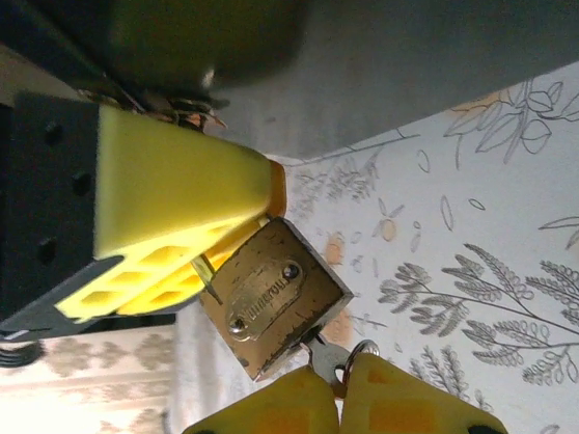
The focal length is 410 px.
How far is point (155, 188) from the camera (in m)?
0.087
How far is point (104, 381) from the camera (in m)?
0.714
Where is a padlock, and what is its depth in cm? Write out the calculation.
Pixel: (271, 300)
Endpoints: (223, 337), (316, 254)
Span in the image = √((316 - 223)² + (337 - 254)²) = 125 px
Actual span ≈ 2.9 cm
Distance from the camera = focal length × actual span / span in the image = 410 × 2.9 / 125 = 9.5 cm
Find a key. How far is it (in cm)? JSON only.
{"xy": [329, 359], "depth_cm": 8.8}
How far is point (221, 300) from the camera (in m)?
0.095
